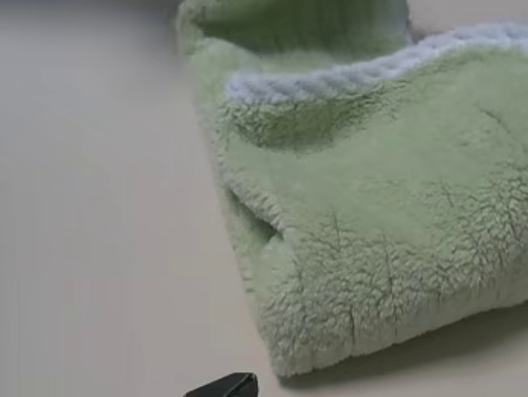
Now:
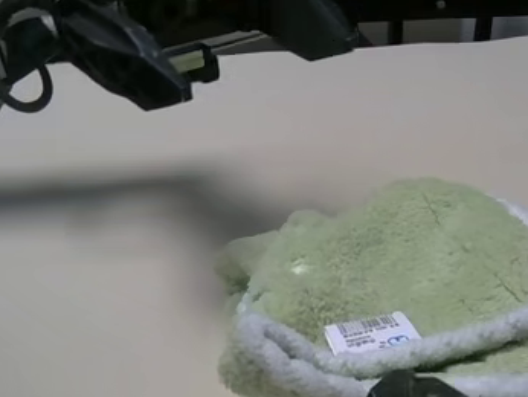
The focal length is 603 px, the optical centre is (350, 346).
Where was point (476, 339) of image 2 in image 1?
moved
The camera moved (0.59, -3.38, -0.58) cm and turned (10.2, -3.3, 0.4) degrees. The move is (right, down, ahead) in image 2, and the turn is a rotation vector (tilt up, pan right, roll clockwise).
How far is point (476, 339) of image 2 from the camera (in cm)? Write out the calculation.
Match in image 1: it moved, so can't triangulate
Estimated depth ≈ 18.0 cm
